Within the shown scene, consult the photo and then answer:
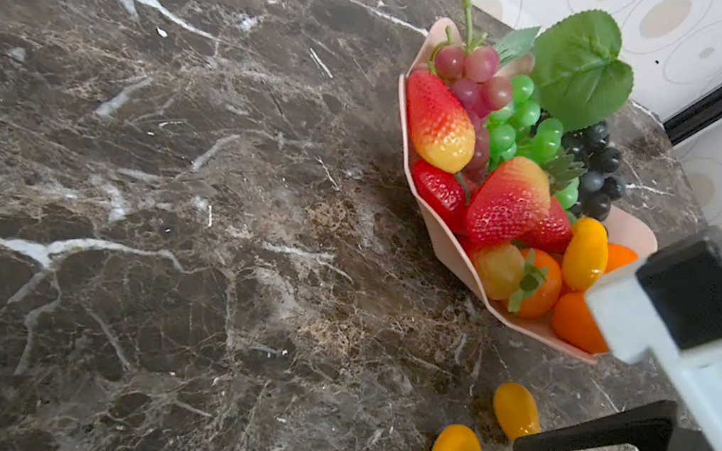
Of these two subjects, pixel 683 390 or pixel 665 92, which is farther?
pixel 665 92

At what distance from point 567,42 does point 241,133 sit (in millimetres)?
248

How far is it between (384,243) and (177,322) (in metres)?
0.149

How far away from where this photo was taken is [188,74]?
0.961 feet

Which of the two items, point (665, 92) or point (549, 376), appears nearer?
point (549, 376)

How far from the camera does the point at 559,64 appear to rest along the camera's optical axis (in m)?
0.378

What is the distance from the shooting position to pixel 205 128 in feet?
0.927

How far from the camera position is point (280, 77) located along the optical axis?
1.109 ft

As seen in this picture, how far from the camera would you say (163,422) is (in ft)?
0.650

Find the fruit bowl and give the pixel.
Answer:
(445, 250)

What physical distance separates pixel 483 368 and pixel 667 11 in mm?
565

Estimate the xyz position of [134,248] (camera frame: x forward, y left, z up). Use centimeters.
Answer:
(22.6, 11.1, -1.1)

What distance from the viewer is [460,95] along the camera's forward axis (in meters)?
0.304

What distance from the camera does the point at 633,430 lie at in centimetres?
22.6

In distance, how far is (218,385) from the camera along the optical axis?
219mm

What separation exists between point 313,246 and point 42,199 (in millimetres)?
143

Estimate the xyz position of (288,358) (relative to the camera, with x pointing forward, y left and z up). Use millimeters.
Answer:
(245, 39, -66)

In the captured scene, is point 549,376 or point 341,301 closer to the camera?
point 341,301
